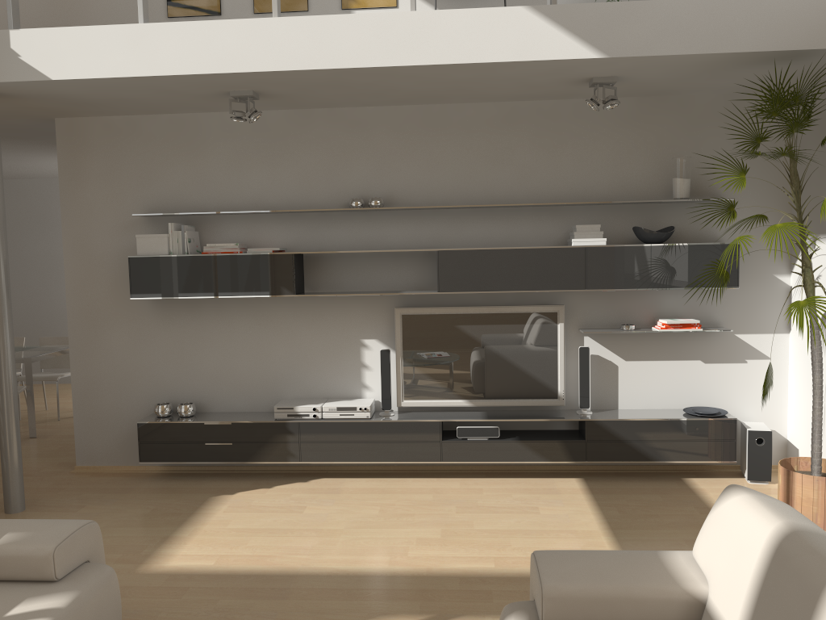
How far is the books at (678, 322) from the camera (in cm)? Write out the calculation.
Edges: (657, 322), (699, 322)
Actual size ≈ 30.0 cm
Apparent size = 699 − 657 = 42 px
Focal length ≈ 720 px
Distance from the camera = focal length × actual size ÷ apparent size = 720 × 30.0 ÷ 42 = 514.3 cm
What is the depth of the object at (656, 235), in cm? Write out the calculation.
Edges: (632, 229), (674, 228)
Actual size ≈ 29.6 cm
Apparent size = √((674 − 632)² + (229 − 228)²) = 42 px
Distance from the camera = focal length × actual size ÷ apparent size = 720 × 29.6 ÷ 42 = 507.4 cm
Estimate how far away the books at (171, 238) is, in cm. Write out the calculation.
Edges: (171, 223), (171, 254)
Actual size ≈ 22.6 cm
Apparent size = 254 − 223 = 31 px
Distance from the camera = focal length × actual size ÷ apparent size = 720 × 22.6 ÷ 31 = 524.9 cm
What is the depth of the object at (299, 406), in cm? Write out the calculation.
Edges: (274, 405), (322, 405)
Actual size ≈ 35.4 cm
Apparent size = 322 − 274 = 48 px
Distance from the camera = focal length × actual size ÷ apparent size = 720 × 35.4 ÷ 48 = 531.0 cm
